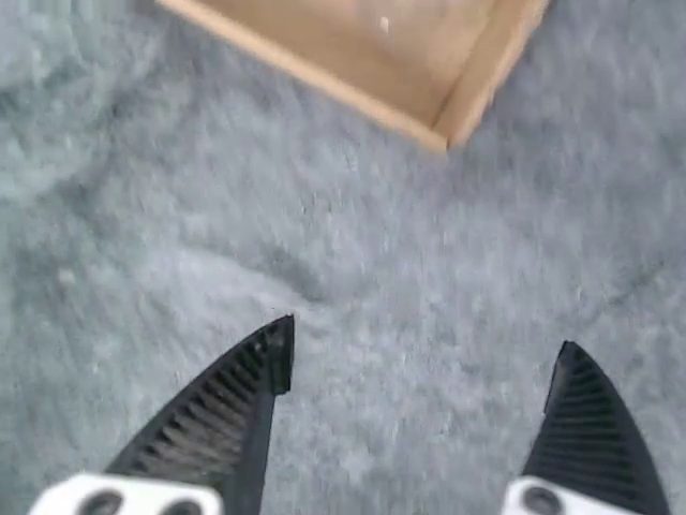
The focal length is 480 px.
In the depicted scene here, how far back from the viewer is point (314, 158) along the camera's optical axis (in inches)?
8.18

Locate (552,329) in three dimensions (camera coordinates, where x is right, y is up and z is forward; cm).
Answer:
(9.0, -3.2, 22.0)

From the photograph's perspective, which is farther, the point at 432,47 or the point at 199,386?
the point at 432,47

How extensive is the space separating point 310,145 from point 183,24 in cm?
7.0

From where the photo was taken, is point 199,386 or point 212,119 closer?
point 199,386

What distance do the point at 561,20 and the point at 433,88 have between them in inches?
2.20

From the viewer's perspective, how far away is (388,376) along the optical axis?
0.742ft

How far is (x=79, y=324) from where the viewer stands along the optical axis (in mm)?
224

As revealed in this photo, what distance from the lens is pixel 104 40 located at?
20.1 centimetres

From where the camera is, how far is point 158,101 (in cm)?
20.5

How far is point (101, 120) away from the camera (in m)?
0.21

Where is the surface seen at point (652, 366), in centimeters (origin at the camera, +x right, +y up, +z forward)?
(13.7, -4.9, 22.2)

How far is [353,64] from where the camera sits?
0.20m

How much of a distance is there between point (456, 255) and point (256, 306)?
0.305ft

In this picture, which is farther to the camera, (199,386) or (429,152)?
(429,152)

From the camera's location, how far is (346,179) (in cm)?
20.9

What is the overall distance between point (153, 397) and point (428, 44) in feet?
0.66

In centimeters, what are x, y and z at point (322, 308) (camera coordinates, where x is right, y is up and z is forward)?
(-1.4, -2.3, 22.0)

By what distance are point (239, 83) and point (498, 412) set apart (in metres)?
0.19

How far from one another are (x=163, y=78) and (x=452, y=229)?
0.14 m

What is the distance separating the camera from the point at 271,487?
23.9 centimetres
